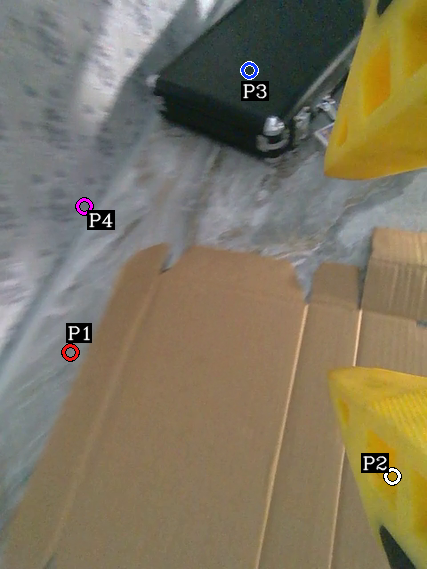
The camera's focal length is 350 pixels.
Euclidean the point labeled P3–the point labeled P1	15.8 in
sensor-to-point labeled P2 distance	2.7 in
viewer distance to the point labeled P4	18.2 in
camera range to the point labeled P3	17.3 in
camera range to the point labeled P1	14.6 in
